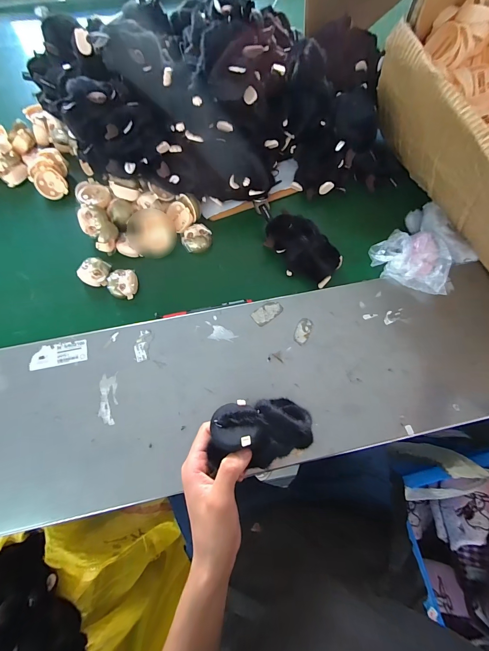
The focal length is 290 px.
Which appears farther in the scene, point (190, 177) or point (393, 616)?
point (190, 177)

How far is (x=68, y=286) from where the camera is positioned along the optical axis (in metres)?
0.48

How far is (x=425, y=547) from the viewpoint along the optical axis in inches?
26.63

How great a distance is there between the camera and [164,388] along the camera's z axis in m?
0.41

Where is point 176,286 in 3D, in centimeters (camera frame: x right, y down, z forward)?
(-11.7, -6.8, 49.8)

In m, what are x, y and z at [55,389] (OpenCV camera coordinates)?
(-0.266, 0.090, 0.409)

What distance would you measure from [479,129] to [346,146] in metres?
0.19

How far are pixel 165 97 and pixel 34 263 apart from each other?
336mm

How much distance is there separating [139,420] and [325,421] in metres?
0.26

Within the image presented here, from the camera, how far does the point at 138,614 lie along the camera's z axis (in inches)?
23.47

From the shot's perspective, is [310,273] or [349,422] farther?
[310,273]

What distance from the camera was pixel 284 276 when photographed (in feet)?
1.63

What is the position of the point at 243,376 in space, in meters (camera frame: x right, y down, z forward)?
(-0.001, 0.074, 0.424)

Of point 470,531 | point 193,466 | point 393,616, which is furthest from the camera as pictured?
point 470,531

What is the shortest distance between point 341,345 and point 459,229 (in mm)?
288

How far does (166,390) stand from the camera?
412mm

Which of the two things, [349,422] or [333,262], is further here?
[333,262]

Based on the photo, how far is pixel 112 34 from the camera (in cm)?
37.4

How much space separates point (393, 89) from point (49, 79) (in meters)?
0.54

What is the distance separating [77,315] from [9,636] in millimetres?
452

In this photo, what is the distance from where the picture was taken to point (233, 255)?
20.26 inches

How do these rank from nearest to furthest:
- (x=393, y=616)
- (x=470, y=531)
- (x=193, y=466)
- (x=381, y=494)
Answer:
(x=193, y=466) → (x=393, y=616) → (x=381, y=494) → (x=470, y=531)

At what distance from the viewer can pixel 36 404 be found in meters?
0.40
